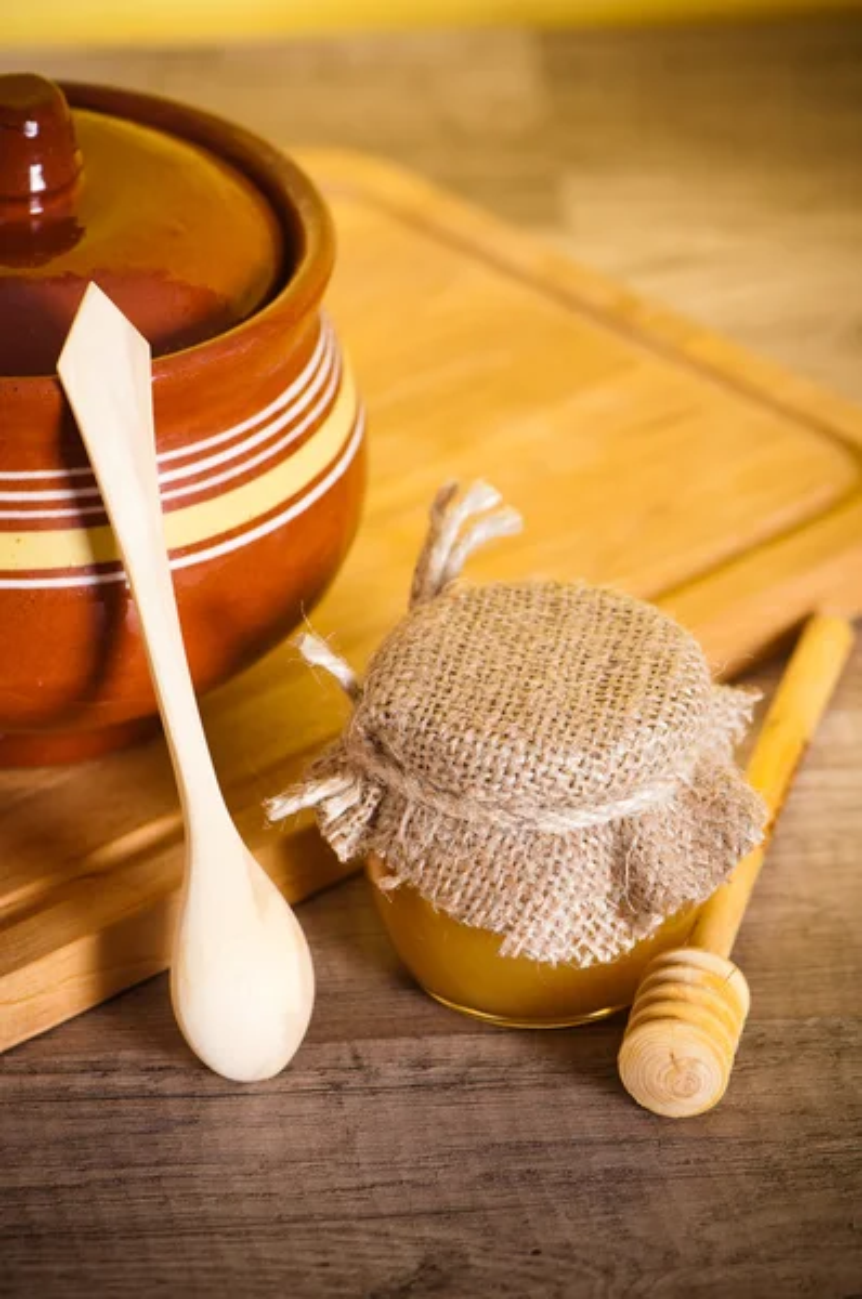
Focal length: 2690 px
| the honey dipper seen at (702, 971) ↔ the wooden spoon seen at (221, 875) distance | 0.108 metres |
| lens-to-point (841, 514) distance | 0.776 metres |
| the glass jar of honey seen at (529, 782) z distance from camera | 0.572 metres |
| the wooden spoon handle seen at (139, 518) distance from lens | 0.589 metres |
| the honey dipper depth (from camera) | 0.592 metres |
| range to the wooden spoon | 0.594 metres |
